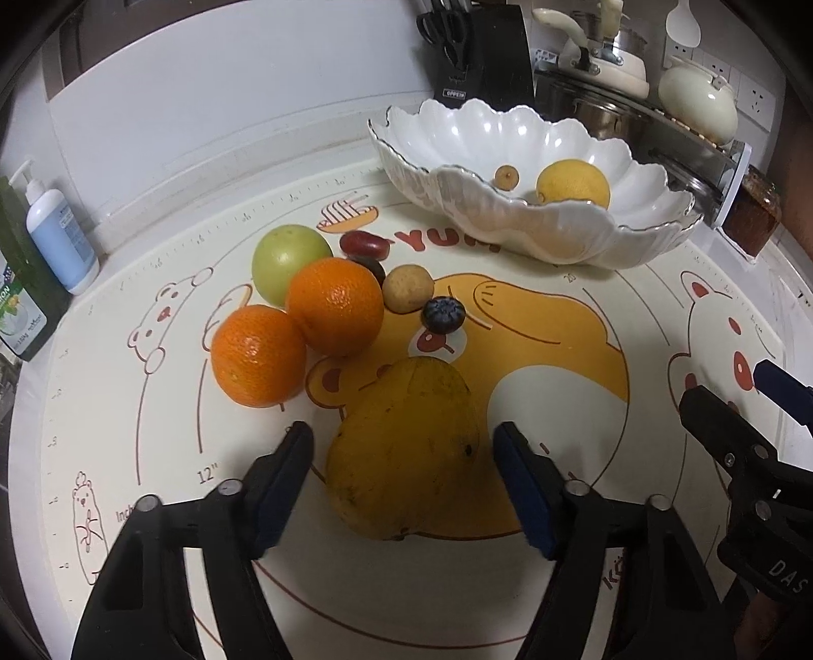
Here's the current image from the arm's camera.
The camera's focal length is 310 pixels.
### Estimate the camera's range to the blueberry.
The blueberry sits about 155mm away.

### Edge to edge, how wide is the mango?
Approximately 46mm.

